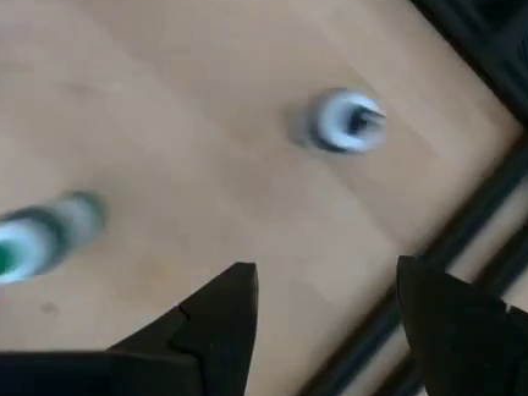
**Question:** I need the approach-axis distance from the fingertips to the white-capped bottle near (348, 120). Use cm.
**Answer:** 9.9 cm forward.

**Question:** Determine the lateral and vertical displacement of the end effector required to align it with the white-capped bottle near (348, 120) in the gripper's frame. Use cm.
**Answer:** 1.7 cm right, then 2.6 cm up.

